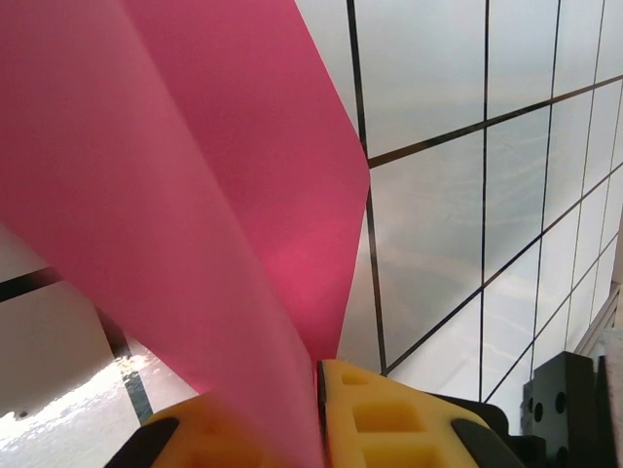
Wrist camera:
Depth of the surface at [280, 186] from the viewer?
110 millimeters

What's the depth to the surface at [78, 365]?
92 millimeters

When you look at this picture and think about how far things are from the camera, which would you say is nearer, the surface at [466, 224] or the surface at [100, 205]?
the surface at [100, 205]

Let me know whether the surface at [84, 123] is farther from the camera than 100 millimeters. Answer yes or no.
no

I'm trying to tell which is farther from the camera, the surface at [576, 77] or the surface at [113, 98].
the surface at [576, 77]

